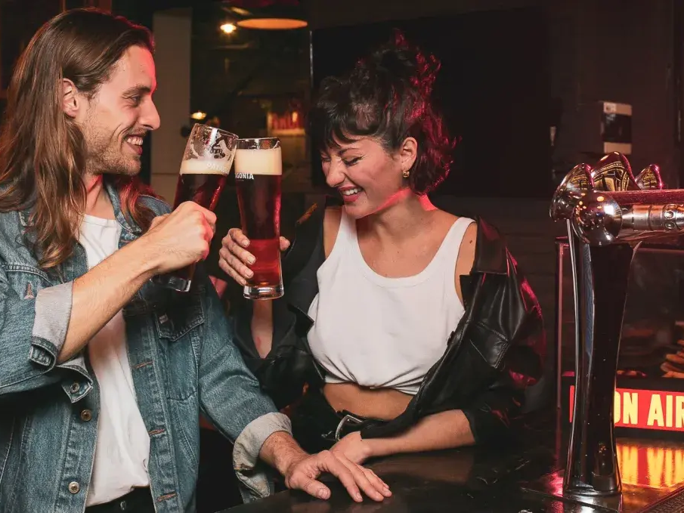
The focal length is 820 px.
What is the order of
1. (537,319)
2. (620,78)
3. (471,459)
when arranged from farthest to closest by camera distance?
(620,78), (537,319), (471,459)

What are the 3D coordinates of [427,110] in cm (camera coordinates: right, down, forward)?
(23, -39, 221)

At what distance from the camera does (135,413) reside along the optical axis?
1.76 meters

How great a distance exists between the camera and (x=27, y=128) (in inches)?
70.5

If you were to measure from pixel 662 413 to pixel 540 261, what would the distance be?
1790mm

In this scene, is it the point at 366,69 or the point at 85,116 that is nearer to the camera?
the point at 85,116

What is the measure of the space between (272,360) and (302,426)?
7.6 inches

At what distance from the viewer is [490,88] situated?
3465mm

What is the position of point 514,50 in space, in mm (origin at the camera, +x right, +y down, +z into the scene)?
(713, -854, 3425)

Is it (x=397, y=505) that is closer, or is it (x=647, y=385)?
(x=397, y=505)

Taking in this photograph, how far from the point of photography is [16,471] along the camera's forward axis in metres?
1.64

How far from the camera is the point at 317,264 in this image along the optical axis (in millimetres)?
2189

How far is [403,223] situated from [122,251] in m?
0.87

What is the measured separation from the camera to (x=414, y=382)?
205 centimetres

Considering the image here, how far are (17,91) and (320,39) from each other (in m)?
2.32

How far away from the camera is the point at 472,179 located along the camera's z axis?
11.6 ft

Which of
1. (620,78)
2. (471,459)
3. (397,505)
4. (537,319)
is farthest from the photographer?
(620,78)

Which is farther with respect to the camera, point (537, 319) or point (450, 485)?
point (537, 319)

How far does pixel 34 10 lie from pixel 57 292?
312 cm

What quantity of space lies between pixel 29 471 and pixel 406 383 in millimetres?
893

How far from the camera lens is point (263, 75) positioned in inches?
169

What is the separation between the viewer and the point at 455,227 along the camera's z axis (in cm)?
213

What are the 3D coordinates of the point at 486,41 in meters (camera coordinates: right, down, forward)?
(0.61, -0.90, 3.47)
